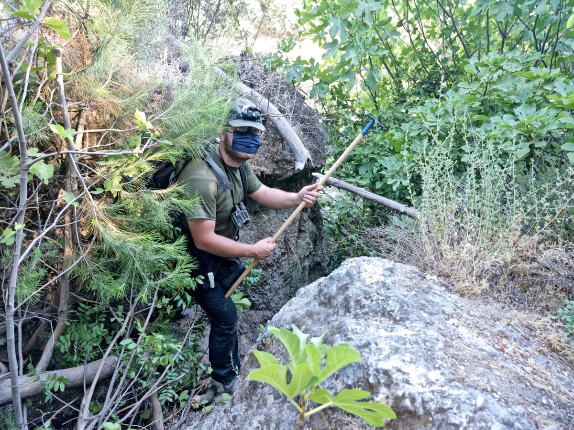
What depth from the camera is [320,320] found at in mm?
2502

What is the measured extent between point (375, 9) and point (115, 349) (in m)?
3.96

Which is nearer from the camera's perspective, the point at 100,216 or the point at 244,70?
the point at 100,216

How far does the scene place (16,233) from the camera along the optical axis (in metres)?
2.06

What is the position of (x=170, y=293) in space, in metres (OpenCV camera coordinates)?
(-0.90, 0.61, 3.25)

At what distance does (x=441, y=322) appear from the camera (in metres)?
2.17

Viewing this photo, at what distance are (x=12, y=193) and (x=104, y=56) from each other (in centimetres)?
116

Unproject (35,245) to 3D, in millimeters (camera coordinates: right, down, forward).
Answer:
(-1597, 196, 2668)

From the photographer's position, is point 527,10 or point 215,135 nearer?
point 215,135

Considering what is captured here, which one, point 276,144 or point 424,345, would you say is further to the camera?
point 276,144

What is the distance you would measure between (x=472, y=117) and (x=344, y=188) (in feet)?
5.21

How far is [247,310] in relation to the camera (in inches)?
185

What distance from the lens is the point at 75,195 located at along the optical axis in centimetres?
263

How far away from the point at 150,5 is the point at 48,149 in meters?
1.17

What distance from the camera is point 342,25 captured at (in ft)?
15.1

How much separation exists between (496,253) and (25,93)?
2925 millimetres

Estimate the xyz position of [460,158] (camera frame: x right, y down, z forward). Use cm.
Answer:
(174, -57, 423)

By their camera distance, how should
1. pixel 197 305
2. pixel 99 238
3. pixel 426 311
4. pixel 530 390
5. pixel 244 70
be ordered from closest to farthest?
1. pixel 530 390
2. pixel 426 311
3. pixel 99 238
4. pixel 197 305
5. pixel 244 70

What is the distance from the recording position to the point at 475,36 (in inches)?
201

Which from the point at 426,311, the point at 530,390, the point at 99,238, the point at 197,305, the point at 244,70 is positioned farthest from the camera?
the point at 244,70

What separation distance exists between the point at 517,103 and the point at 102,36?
351 cm

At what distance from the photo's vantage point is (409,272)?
2.69 metres

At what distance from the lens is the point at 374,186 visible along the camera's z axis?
4.93 meters
